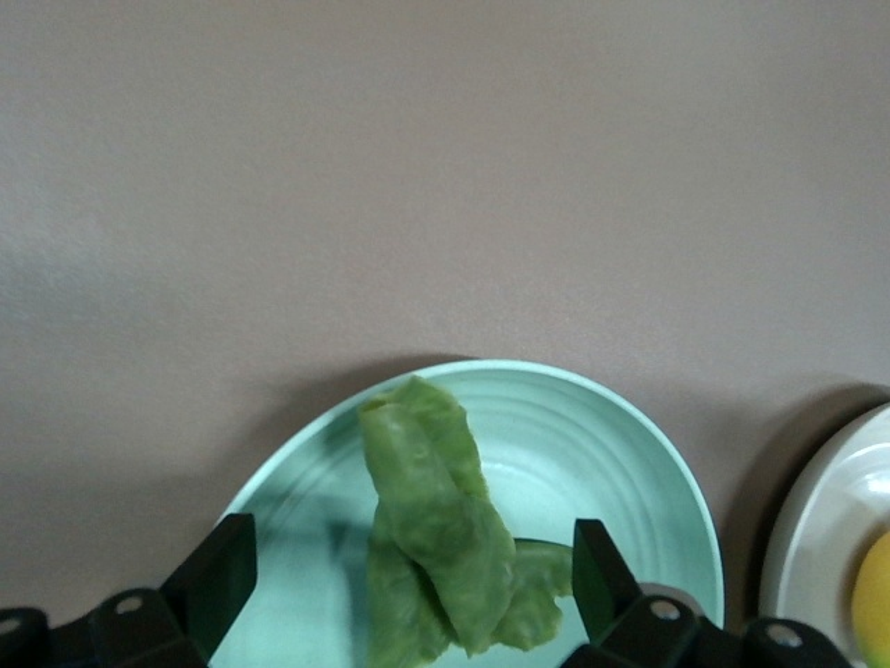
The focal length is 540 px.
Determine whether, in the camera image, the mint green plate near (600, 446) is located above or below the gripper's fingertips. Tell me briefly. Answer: The mint green plate near (600, 446) appears above the gripper's fingertips in the camera image.
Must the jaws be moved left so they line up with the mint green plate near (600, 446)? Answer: No.
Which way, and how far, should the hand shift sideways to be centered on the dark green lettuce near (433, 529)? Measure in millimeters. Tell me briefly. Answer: It's 5 mm to the right.
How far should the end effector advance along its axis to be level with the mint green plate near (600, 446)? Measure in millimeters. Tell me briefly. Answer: It's 44 mm.
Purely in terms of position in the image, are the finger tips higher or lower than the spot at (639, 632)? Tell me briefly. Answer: The finger tips are higher in the image.
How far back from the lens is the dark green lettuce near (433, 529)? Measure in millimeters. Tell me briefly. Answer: I'd say 164 mm.
